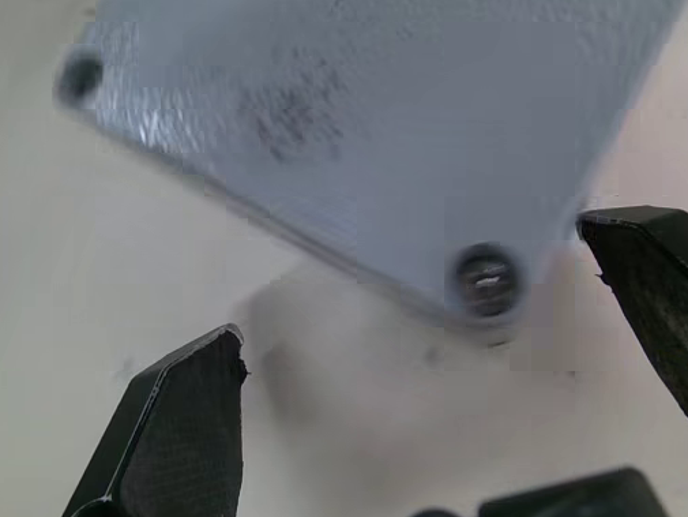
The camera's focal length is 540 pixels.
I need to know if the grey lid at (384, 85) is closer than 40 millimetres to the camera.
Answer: No
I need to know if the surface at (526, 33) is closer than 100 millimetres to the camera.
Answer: Yes
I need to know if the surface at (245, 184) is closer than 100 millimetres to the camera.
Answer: Yes
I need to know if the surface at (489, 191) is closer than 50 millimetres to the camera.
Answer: No
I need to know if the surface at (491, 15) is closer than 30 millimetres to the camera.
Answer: No
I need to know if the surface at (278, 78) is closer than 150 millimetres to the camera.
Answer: Yes
